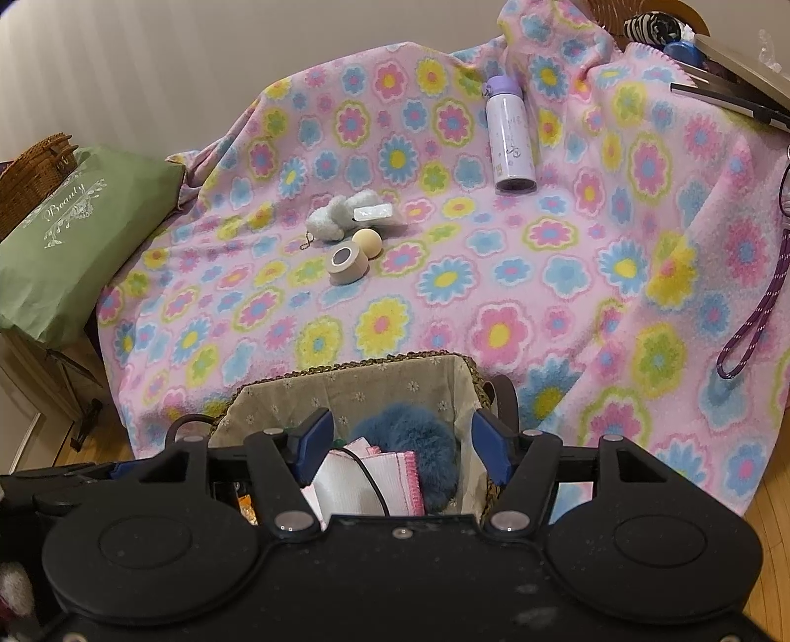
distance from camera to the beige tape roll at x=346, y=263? Approximately 419 millimetres.
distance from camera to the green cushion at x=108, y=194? Approximately 490 millimetres.
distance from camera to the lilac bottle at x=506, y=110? Approximately 476 millimetres.
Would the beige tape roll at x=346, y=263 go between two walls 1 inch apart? No.
